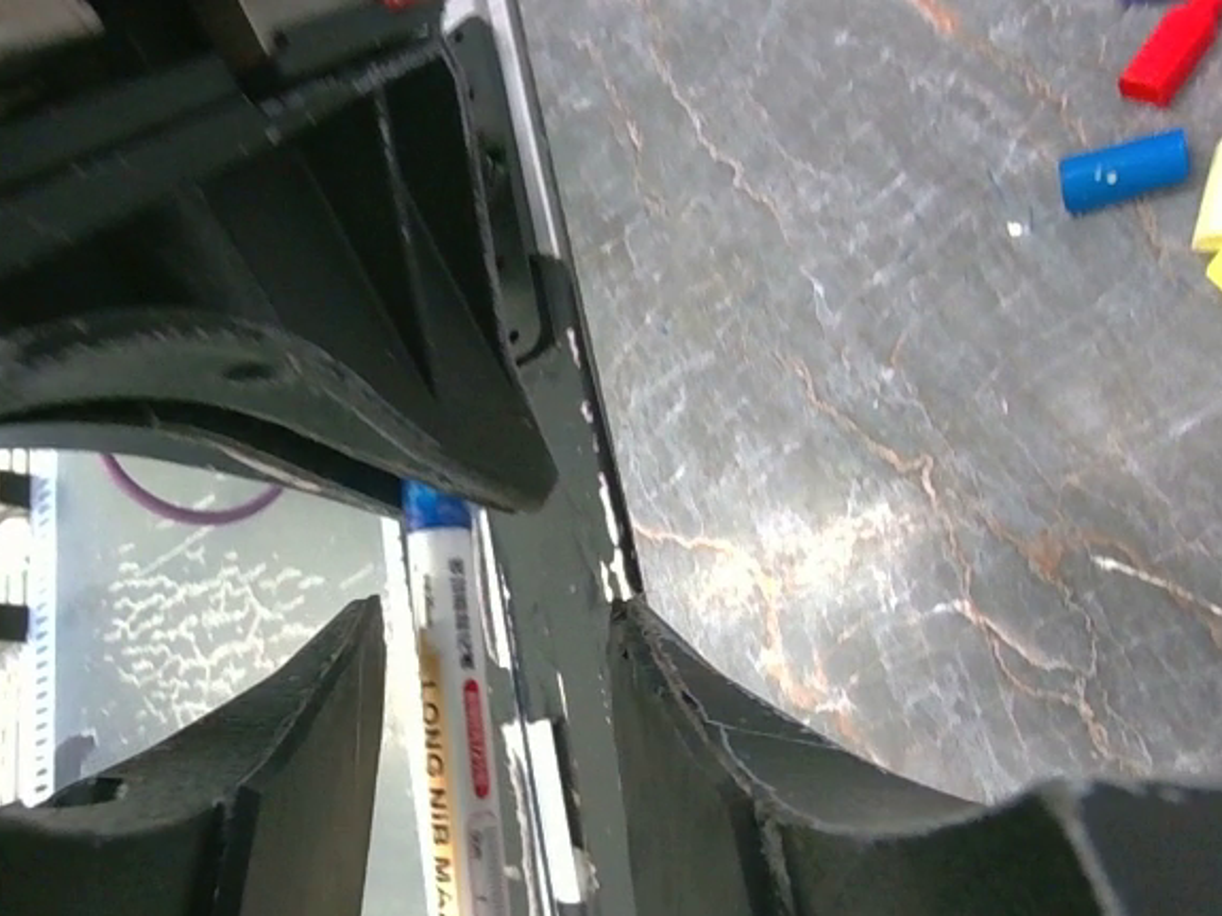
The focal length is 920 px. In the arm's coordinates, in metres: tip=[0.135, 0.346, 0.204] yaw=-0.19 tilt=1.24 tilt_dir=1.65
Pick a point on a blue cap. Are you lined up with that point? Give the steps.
Blue cap: pixel (1133, 168)
Spot straight below the gripper: (871, 684)
Gap right in the picture ~ 0.095 m
Gap up in the picture ~ 0.142 m
Picture right, in the arm's axes = (cos(yaw), sin(yaw)) = (cos(-0.19), sin(-0.19)) = (0.982, -0.189)
Picture up, in the arm's axes = (-sin(yaw), cos(yaw)) = (0.189, 0.982)
Move = gap right * picture right + gap up * picture up = 0.095 * (0.982, -0.189) + 0.142 * (0.189, 0.982) = (0.120, 0.121) m
Target = tip + move = (0.135, 0.346) + (0.120, 0.121) = (0.255, 0.467) m
Distance to move = sqrt(0.120**2 + 0.121**2) = 0.170 m
Lined up (within 0.02 m)? 0.170 >= 0.02, so no
